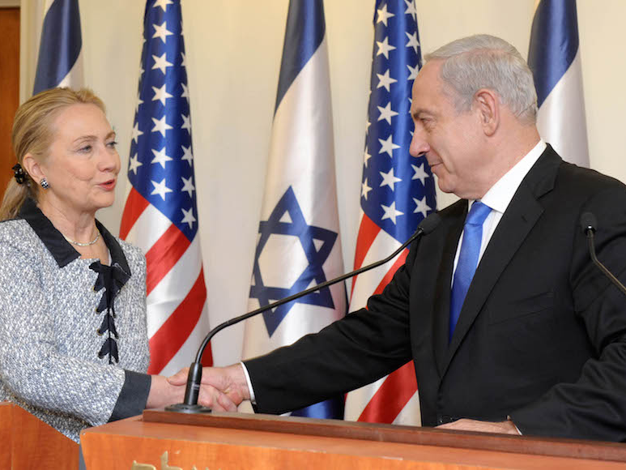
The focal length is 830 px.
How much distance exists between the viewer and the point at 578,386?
66.4 inches

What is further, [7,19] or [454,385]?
[7,19]

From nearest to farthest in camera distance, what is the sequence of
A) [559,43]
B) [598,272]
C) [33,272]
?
1. [598,272]
2. [33,272]
3. [559,43]

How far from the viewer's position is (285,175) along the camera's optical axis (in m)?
3.41

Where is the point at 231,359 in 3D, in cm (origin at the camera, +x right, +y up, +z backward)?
(-39, -59, -390)

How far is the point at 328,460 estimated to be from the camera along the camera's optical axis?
1.22m

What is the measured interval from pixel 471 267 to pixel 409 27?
1583mm

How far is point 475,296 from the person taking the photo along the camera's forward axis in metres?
2.00

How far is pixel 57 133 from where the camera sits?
2.42 meters

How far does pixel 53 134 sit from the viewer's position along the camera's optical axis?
2.42 m

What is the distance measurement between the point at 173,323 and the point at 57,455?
1.64 m

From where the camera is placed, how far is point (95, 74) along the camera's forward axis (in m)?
4.11

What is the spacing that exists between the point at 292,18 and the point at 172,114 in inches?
25.8

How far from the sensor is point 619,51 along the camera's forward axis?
348 cm

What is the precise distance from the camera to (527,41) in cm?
358

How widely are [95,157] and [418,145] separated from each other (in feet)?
3.11

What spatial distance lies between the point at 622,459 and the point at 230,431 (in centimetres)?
62

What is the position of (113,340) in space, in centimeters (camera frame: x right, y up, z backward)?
(-56, -30, -232)

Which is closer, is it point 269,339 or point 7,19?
point 269,339

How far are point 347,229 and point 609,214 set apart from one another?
1.92m

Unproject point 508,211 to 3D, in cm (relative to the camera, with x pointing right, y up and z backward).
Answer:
(49, 6, -206)

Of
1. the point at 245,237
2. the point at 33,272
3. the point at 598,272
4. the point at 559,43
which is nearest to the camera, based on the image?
the point at 598,272

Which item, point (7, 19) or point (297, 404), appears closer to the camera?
point (297, 404)
